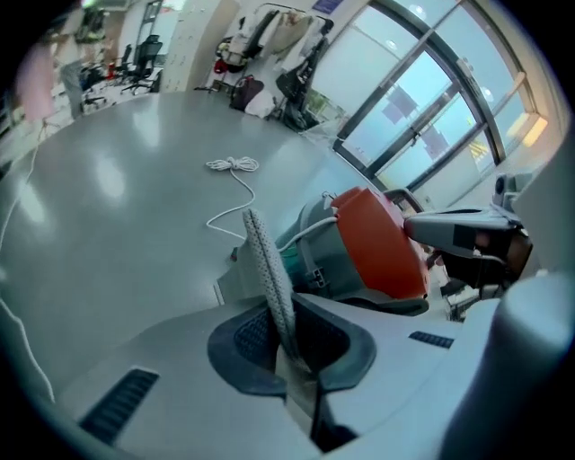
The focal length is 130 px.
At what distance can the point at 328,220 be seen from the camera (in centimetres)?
18.4

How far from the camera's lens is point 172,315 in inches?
10.29

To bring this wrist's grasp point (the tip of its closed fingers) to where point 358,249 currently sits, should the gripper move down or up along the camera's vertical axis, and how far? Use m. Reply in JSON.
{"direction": "up", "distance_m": 0.029}

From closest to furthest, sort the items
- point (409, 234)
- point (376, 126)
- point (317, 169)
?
1. point (409, 234)
2. point (317, 169)
3. point (376, 126)

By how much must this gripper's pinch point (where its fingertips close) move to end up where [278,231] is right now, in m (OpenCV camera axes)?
(-0.046, -0.041, 0.495)

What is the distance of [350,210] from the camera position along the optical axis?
0.16m

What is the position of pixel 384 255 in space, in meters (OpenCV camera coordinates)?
(0.109, 0.030, 0.132)

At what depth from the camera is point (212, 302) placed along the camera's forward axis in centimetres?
33.7

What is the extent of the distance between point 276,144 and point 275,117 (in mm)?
1063

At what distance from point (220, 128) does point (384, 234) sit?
1257 mm

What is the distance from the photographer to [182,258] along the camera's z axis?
0.36 m

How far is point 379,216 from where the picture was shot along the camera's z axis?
5.51 inches

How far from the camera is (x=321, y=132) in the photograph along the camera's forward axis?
170.7 centimetres

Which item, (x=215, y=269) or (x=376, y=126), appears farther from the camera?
(x=376, y=126)

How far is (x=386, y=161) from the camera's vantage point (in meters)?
1.95

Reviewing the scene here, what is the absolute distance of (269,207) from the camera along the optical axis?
0.66m

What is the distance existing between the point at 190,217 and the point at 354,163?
2.62m

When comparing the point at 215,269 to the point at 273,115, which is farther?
the point at 273,115

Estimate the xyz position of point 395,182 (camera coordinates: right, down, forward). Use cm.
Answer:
(208.9, -87.9, 212.9)

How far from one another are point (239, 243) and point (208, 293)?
0.20 meters

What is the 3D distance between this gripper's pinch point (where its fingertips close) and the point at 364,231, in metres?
0.10

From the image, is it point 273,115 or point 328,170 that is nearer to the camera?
point 328,170

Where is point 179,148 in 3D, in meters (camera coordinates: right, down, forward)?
(-0.587, -0.439, 0.568)

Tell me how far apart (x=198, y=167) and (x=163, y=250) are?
441 mm

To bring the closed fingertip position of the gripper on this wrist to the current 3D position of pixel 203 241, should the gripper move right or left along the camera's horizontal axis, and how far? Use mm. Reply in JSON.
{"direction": "left", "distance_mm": 289}

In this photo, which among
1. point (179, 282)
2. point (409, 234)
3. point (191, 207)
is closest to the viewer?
point (409, 234)

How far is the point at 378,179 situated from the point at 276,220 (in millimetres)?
2558
